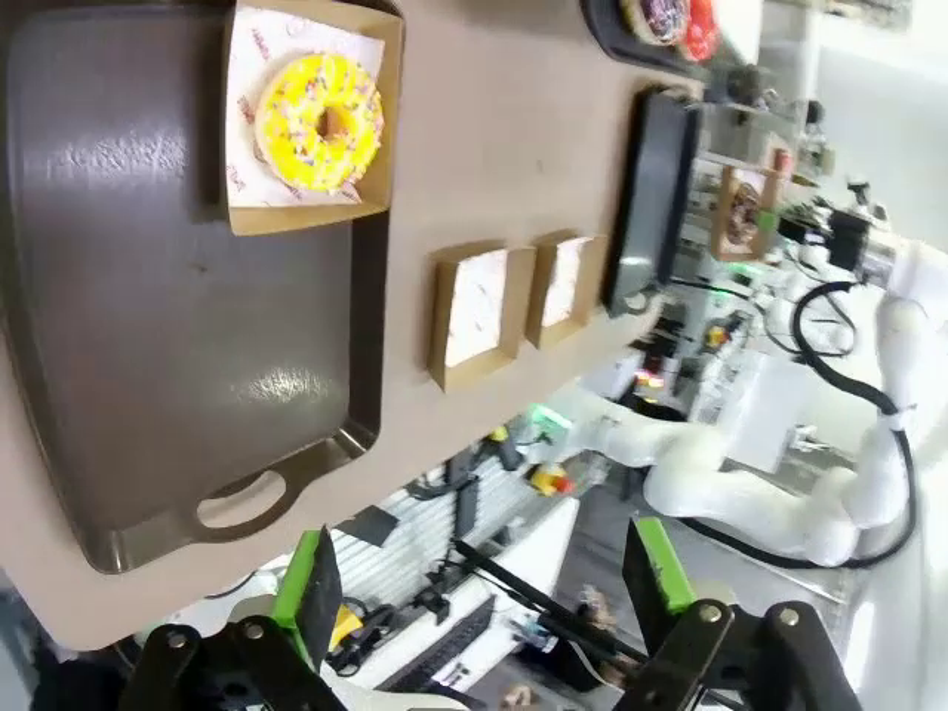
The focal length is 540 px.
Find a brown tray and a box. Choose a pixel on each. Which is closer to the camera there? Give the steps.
Brown tray: at (188, 366), depth ≈ 33.5 cm
Box: at (452, 376), depth ≈ 57.2 cm
Compare the depths: 33.5 < 57.2
Closer: brown tray
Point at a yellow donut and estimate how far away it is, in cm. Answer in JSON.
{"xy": [320, 122], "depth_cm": 30.6}
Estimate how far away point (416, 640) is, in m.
1.03
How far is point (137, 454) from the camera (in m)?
0.32
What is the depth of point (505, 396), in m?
0.71
